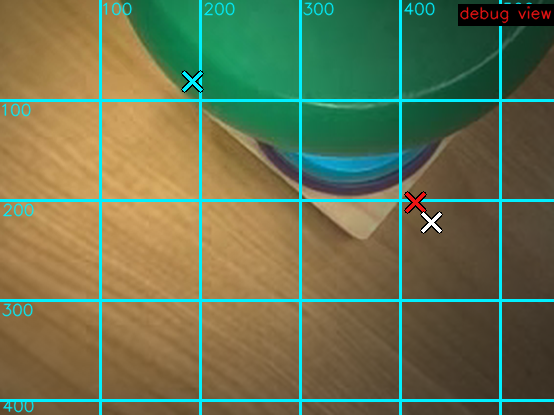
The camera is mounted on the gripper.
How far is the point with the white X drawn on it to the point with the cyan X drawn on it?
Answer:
23.8 centimetres
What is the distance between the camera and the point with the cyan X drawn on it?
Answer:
8.7 centimetres
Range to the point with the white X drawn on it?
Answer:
31.2 centimetres
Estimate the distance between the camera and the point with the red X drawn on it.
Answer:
31.2 centimetres
